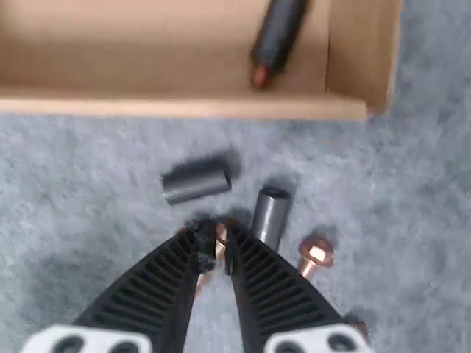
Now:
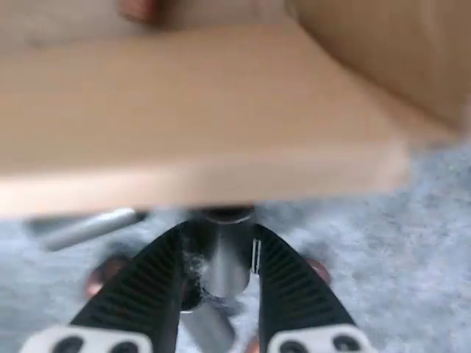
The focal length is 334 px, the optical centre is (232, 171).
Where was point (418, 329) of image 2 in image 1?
[393, 308]
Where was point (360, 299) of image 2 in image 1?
[349, 272]
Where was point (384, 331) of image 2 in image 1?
[368, 307]
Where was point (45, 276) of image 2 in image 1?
[133, 229]
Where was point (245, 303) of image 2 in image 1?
hidden
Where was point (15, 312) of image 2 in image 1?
[99, 260]
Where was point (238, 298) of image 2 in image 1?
hidden
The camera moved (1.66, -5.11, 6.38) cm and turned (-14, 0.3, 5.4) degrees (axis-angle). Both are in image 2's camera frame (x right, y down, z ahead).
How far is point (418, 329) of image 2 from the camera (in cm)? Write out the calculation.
In image 1: (393, 308)
Lens distortion: small
With the camera's turn undone = (393, 308) rotated by (14, -0.3, -5.4) degrees = (389, 205)
Disparity in y = 205 - 329 = -124 px
Pixels from centre = 205 - 171 = 34 px
Depth = (focal length * move down - pixels from centre * move ahead) / disparity = (334 * (-5.11) - 34 * 6.38) / (-124) = (-1706.74 - 216.92) / (-124) = -1923.66 / (-124) = 15.5 cm
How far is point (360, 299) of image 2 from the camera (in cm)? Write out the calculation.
In image 1: (349, 272)
Lens distortion: small
With the camera's turn undone = (349, 272) rotated by (14, -0.3, -5.4) degrees = (348, 177)
Disparity in y = 177 - 299 = -122 px
Pixels from centre = 177 - 171 = 6 px
Depth = (focal length * move down - pixels from centre * move ahead) / disparity = (334 * (-5.11) - 6 * 6.38) / (-122) = (-1706.74 - 38.28) / (-122) = -1745.02 / (-122) = 14.3 cm
